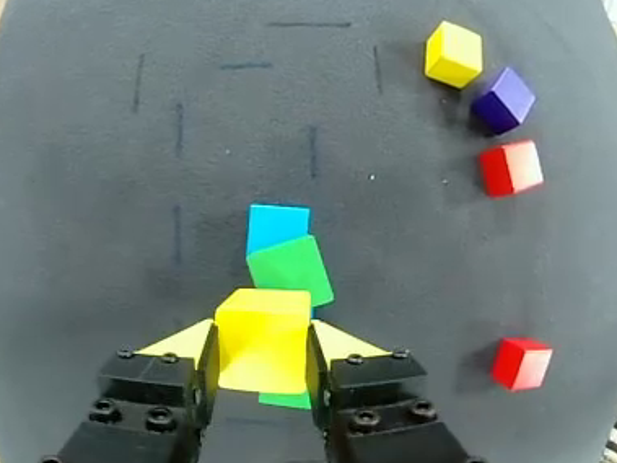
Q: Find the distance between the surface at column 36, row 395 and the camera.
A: Around 0.186 meters.
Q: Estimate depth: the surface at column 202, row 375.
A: Around 0.080 meters.
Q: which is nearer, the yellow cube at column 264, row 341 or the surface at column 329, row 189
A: The yellow cube at column 264, row 341.
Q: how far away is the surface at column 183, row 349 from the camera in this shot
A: Around 0.084 meters.
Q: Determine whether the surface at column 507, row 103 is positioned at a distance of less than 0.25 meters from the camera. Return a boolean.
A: True
